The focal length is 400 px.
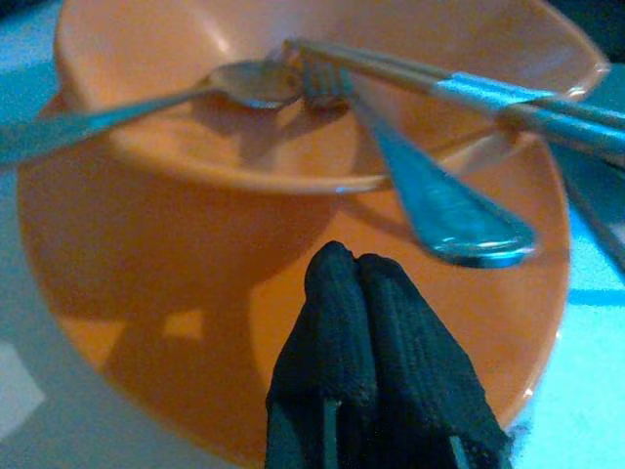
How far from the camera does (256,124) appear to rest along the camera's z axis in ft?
0.55

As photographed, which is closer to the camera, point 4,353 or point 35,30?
point 4,353

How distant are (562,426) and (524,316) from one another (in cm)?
4.0

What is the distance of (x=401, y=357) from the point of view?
0.06m

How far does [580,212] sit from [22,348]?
0.794 feet

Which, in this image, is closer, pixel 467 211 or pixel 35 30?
pixel 467 211

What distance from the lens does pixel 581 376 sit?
0.14m

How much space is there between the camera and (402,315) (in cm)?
6.8

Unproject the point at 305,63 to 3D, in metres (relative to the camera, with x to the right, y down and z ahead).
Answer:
(-0.003, -0.079, 0.177)

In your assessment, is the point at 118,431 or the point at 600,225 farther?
the point at 600,225

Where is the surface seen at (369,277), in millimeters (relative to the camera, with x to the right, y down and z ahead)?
(11, 8, 79)

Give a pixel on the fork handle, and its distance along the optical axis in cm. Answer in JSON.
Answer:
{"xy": [439, 210], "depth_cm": 8.5}

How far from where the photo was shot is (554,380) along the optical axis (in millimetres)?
141

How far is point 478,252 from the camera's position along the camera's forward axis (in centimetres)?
7.7

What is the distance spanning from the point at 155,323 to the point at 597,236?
7.70 inches

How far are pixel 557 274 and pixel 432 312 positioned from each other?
95 millimetres

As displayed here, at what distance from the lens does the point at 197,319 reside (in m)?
0.13

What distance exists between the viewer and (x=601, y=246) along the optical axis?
0.18 metres
